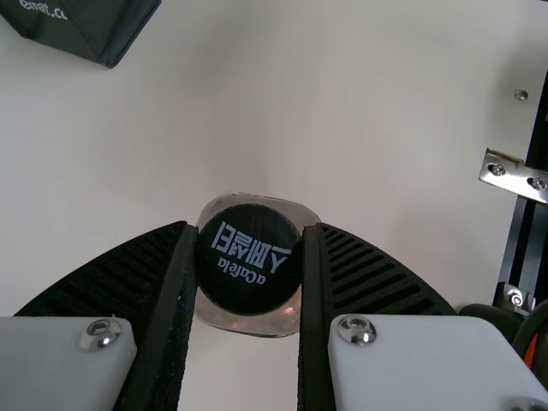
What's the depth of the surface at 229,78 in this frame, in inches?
15.0 inches.

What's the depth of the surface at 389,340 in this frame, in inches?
2.6 inches.

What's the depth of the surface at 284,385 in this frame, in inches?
11.2 inches.

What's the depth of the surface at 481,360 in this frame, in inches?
2.4 inches.

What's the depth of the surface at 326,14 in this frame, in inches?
16.0 inches.

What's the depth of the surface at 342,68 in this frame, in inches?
15.0 inches.

